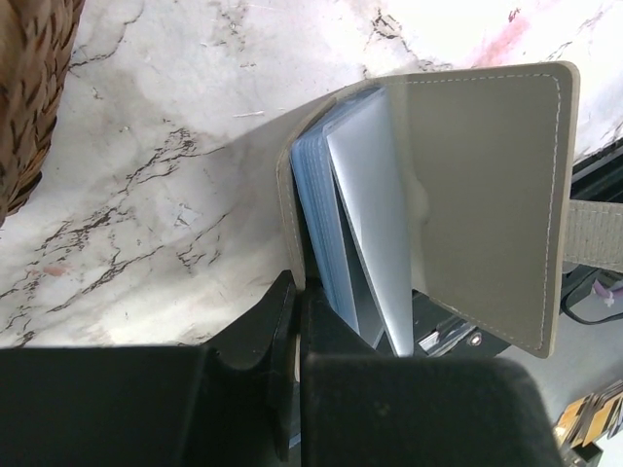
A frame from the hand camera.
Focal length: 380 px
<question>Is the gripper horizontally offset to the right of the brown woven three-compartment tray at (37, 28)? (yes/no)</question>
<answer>yes</answer>
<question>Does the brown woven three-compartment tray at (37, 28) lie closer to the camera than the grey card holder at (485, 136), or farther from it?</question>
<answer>closer</answer>
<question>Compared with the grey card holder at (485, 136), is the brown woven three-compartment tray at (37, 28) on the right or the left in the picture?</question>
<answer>left</answer>
